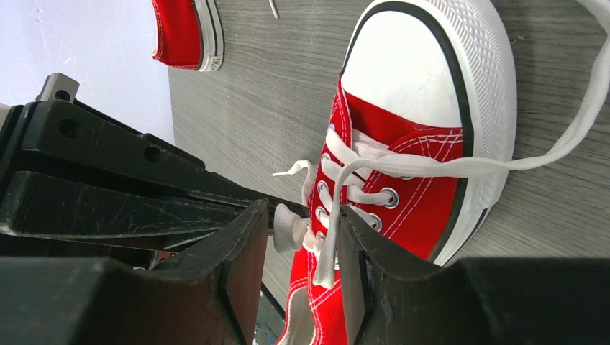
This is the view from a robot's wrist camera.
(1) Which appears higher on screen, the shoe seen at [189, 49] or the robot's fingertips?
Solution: the shoe seen at [189, 49]
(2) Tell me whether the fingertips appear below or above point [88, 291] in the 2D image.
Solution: above
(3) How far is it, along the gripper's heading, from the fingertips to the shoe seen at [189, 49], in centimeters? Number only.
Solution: 23.1
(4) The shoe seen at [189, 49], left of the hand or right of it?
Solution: left
